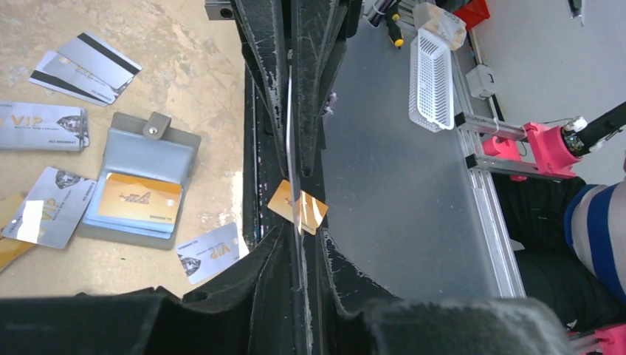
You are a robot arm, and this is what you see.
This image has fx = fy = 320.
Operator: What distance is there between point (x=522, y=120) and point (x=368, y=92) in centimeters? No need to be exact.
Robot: 211 centimetres
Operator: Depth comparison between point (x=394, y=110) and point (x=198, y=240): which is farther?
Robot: Point (x=394, y=110)
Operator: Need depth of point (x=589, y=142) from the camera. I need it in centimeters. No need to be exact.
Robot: 81 centimetres
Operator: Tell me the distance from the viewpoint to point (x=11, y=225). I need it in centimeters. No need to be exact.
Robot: 33 centimetres
